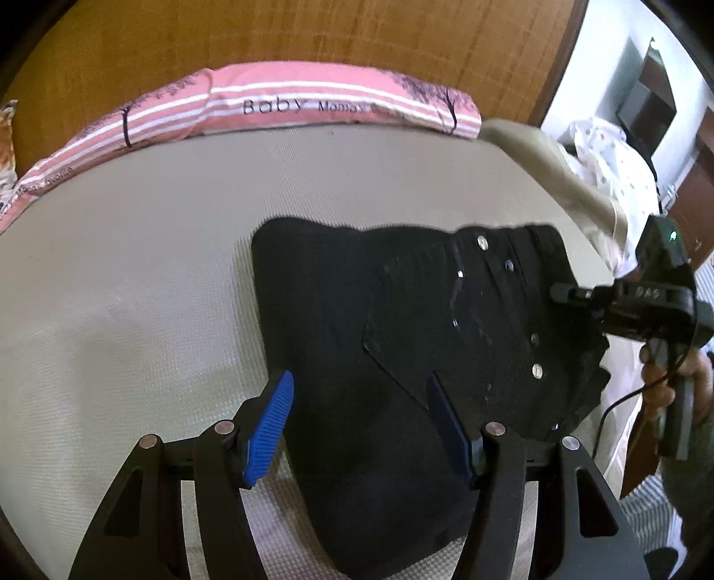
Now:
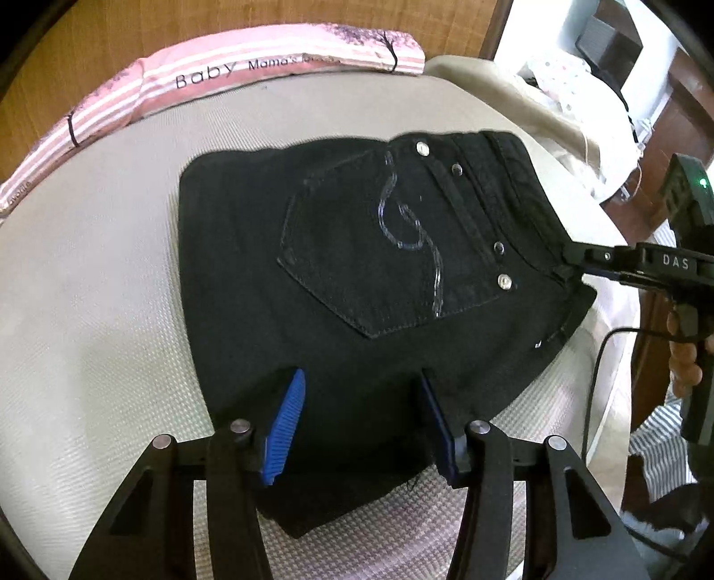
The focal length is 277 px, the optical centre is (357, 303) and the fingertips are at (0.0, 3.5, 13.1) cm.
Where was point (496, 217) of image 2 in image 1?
[534, 311]
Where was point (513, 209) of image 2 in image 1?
[547, 303]
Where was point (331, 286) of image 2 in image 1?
[410, 375]
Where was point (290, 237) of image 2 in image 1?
[375, 323]
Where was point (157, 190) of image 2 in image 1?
[223, 232]
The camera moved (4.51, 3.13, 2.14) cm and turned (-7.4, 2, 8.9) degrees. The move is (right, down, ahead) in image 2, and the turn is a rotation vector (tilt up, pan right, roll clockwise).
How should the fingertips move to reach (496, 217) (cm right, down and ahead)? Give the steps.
Same point in image 1: (534, 311)
Lens distortion: too large to triangulate
Estimated depth ≈ 17.3 cm
Right of the camera ≈ 9.9 cm
Down from the camera ≈ -6.1 cm
From the fingertips = (right, down, depth) − fingertips = (9.9, -6.1, 17.3) − (0.0, 3.5, 13.1) = (9.9, -9.6, 4.2) cm
Would closing now pinch that exact spot? no
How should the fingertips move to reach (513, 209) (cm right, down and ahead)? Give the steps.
Same point in image 1: (547, 303)
Lens distortion: too large to triangulate
Estimated depth ≈ 17.7 cm
Right of the camera ≈ 11.8 cm
Down from the camera ≈ -7.1 cm
From the fingertips = (right, down, depth) − fingertips = (11.8, -7.1, 17.7) − (0.0, 3.5, 13.1) = (11.8, -10.6, 4.6) cm
Would closing now pinch that exact spot? no
